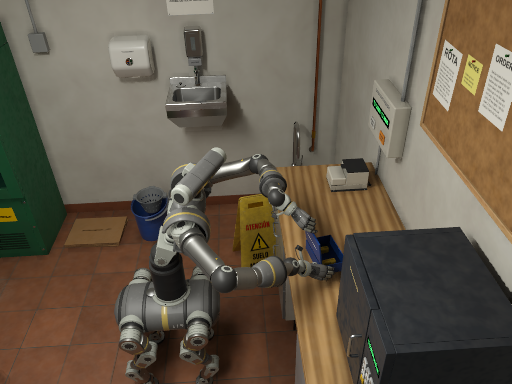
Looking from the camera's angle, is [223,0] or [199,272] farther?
[223,0]

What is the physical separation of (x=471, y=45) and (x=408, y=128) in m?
0.633

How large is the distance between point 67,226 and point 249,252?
5.376 ft

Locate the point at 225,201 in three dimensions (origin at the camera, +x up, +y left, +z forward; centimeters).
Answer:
(-8.1, 26.1, 385.0)

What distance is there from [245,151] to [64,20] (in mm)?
1555

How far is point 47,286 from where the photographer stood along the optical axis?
3143 mm

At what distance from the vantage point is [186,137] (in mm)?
3480

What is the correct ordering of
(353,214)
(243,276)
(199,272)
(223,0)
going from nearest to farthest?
(243,276) < (353,214) < (199,272) < (223,0)

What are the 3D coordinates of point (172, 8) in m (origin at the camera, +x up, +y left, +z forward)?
(1.195, 0.544, 2.926)

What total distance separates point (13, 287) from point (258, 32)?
8.044 ft

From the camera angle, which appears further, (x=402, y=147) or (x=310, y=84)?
(x=310, y=84)

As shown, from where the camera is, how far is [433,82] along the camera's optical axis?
1.725 metres

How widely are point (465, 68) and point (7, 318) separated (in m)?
2.986

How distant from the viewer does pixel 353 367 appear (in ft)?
4.861

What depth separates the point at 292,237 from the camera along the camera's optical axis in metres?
2.111

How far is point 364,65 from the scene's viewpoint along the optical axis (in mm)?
2679

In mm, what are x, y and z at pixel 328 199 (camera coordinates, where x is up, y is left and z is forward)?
(-39, -379, 2347)

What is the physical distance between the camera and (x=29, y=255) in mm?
3399

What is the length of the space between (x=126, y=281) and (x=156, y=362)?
0.725m

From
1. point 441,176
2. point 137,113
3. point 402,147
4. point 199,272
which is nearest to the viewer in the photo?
point 441,176

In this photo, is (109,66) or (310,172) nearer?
(310,172)

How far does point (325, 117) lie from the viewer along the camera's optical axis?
344.9 centimetres

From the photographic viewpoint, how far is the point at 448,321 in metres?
1.191
